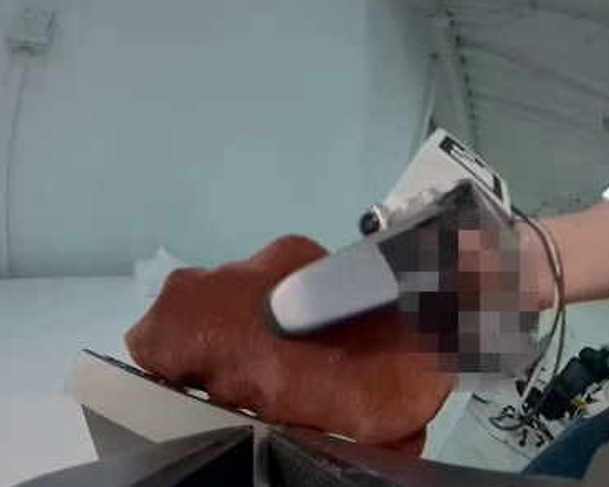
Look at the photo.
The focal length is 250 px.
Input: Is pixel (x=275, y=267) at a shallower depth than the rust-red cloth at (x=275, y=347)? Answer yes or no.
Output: No.
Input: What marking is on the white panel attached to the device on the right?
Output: It has a black square marker with a white pattern inside.
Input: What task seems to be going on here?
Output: Someone seems to be using hand-held grippers to handle a soft reddish-brown item over a pale box.
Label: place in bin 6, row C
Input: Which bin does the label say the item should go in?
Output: Bin 6
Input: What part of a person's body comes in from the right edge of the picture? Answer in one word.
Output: Arm
